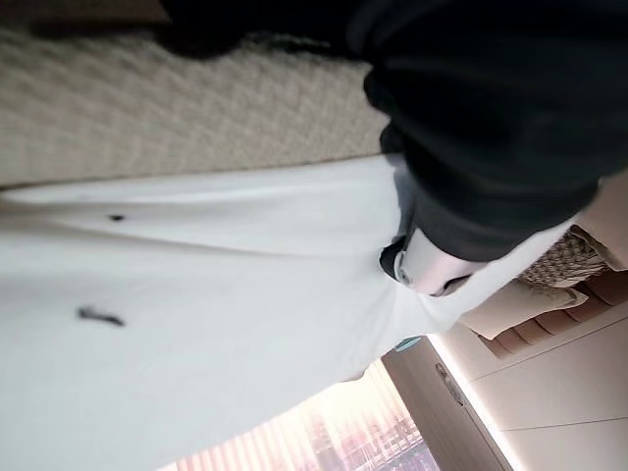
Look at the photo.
- distance between the spot at pixel (413,215) and the spot at pixel (162,190) (cm): 11
- distance between the spot at pixel (159,356) and the spot at pixel (194,226) (cm): 7
- distance between the spot at pixel (207,309) and the spot at pixel (214,234) (cm): 4
- camera depth of the spot at pixel (162,190) (cm): 10
- depth at the spot at pixel (214,234) (cm): 10
- farther from camera (the spot at pixel (207,309) vs the spot at pixel (194,226)): spot at pixel (207,309)
- the spot at pixel (159,356) depth (from camera) (cm): 13
- camera depth of the spot at pixel (597,38) (cm): 7
